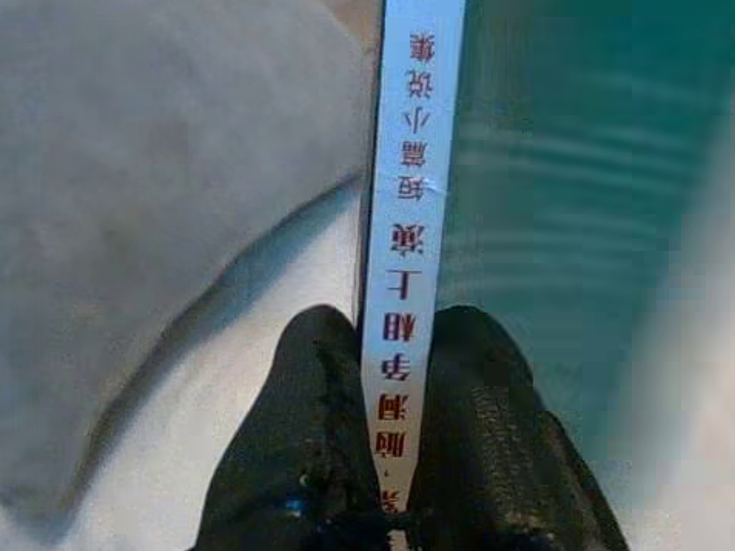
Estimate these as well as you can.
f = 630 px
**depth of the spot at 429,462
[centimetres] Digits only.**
7.6

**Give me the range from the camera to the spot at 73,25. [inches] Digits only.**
12.4

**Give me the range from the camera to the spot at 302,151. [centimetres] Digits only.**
39.3

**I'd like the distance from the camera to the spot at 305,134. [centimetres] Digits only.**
39.6

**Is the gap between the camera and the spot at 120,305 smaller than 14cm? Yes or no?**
No.

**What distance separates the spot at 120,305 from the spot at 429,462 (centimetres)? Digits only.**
25.6

